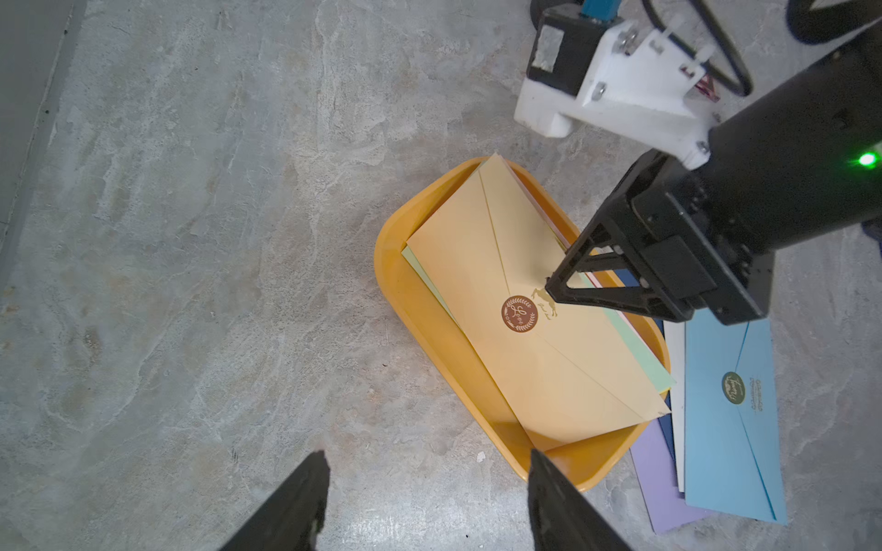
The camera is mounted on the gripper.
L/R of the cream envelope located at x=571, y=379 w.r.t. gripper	Right
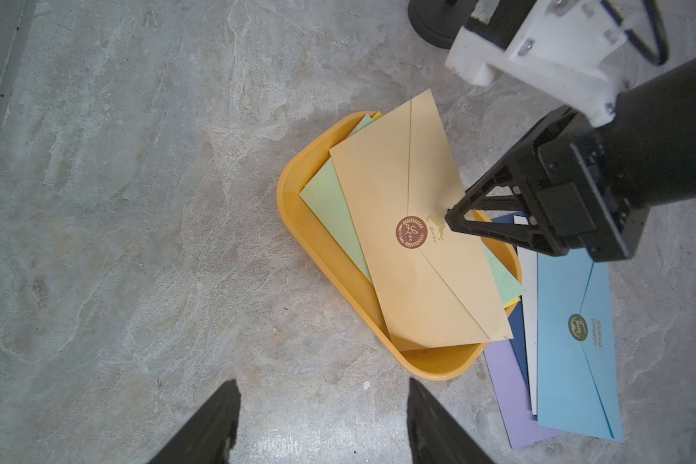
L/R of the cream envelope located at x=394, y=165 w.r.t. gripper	Right
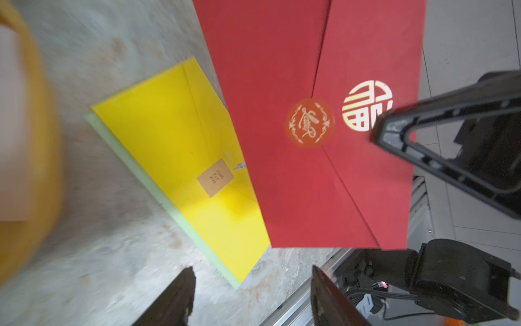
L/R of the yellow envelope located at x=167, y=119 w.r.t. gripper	Left
